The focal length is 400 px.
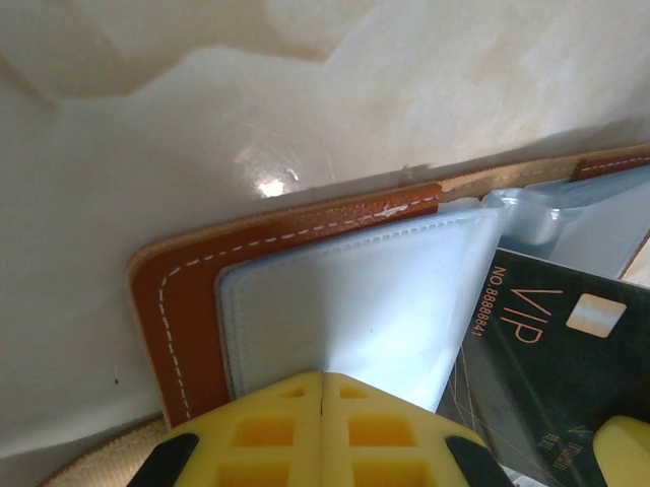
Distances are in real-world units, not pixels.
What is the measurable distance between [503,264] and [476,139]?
0.031 meters

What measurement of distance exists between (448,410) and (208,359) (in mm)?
89

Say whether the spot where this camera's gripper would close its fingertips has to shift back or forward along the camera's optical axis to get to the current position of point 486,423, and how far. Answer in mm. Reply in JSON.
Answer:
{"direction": "forward", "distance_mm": 28}

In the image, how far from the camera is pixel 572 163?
0.096 metres

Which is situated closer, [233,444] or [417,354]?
[233,444]

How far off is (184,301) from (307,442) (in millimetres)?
29

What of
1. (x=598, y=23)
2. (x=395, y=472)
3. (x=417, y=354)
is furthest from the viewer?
(x=417, y=354)

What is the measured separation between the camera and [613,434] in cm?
9.7

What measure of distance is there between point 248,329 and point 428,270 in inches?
1.60

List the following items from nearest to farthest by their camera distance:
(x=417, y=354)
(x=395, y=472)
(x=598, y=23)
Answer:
1. (x=395, y=472)
2. (x=598, y=23)
3. (x=417, y=354)

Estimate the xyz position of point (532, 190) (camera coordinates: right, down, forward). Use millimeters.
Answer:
(50, -13, 92)

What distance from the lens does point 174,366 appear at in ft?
0.224

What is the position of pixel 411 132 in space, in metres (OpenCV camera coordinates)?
(0.017, -0.021, 0.072)

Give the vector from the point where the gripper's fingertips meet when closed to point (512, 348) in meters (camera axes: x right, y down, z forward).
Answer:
(0.050, -0.008, 0.009)

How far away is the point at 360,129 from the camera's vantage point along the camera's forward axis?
0.066 m

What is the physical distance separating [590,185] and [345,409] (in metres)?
0.079

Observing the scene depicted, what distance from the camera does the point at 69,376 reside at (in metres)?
0.064

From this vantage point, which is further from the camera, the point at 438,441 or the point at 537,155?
the point at 537,155

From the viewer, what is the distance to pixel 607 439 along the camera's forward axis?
98mm

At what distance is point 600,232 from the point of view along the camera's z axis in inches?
4.06

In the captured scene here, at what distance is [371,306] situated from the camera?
8.5cm

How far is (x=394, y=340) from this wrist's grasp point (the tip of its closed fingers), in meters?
0.021

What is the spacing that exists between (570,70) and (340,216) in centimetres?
6.0

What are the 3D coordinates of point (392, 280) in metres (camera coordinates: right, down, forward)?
(0.015, 0.007, 0.084)

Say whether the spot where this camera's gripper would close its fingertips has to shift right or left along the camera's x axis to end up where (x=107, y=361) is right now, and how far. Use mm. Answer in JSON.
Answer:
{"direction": "left", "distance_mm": 36}

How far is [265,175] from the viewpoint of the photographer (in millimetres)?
62
